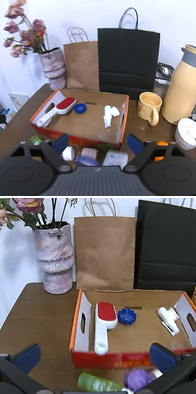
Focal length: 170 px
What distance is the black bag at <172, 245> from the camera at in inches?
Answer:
20.0 in
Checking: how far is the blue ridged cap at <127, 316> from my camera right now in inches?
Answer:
19.0 in
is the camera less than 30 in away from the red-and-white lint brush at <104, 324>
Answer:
yes
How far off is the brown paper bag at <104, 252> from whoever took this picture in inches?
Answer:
22.6 in
